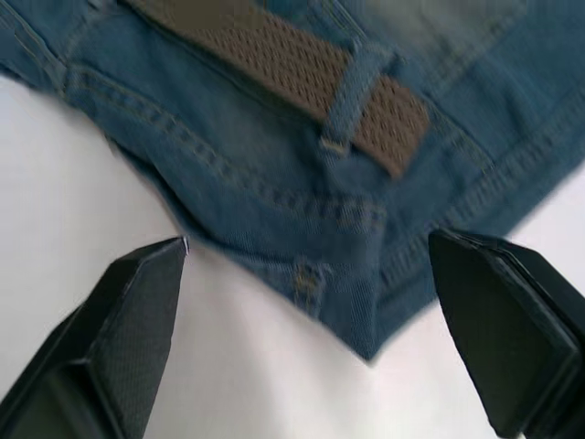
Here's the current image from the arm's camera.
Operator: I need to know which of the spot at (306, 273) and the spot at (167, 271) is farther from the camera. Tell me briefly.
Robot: The spot at (306, 273) is the more distant one.
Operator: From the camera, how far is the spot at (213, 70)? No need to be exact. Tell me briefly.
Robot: The camera is 162 mm from the spot at (213, 70).
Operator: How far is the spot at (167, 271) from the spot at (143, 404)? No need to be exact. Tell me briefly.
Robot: Just about 29 mm.
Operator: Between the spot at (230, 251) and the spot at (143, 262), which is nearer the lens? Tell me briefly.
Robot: The closer one is the spot at (143, 262).
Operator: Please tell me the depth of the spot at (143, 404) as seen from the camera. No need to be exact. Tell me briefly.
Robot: The camera is 76 mm from the spot at (143, 404).
